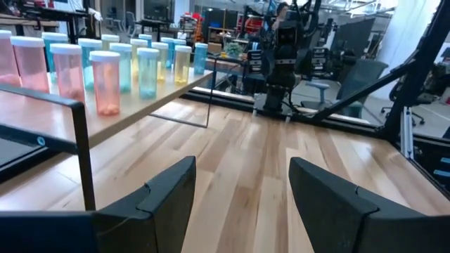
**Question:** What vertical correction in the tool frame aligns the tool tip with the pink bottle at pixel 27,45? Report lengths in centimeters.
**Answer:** 6 up

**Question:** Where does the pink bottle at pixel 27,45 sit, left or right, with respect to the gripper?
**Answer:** left

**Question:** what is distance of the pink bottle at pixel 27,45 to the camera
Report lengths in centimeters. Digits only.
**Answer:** 22

